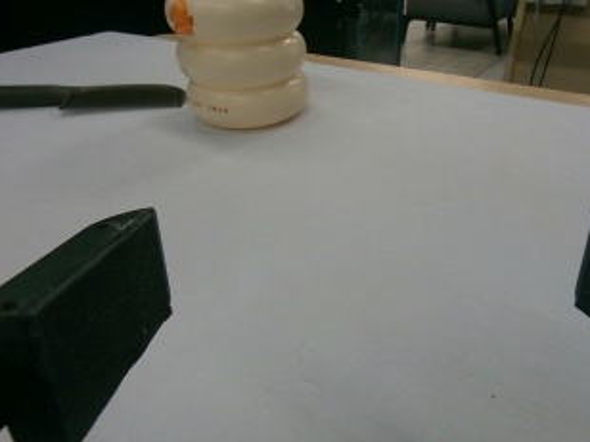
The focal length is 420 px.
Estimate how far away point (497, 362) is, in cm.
15.7
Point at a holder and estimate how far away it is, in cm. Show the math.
Pixel: (242, 66)
Opposite edges: (181, 65), (301, 65)
Apparent size = 301 - 181 = 120 px
Actual size: about 9.1 cm
Distance = focal length * actual size / apparent size = 420 * 9.1 / 120 = 31.9 cm
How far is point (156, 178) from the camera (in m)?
0.28
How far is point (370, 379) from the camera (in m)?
0.15
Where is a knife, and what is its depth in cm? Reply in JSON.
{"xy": [60, 98], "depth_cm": 38.8}
